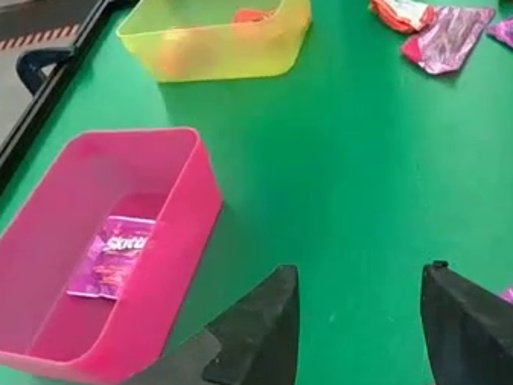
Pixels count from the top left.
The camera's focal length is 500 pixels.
If this image were split down the middle into two tiles, which tile would hold the pink-red bin at pixel x=131, y=172, right or left?
left
To blur out the magenta packet at pixel x=117, y=245 for privacy, which half of the image should I blur, left or right?
left
As a diptych made by cutting this image in two, which panel omits the pink-red bin at pixel x=131, y=172, left or right?
right
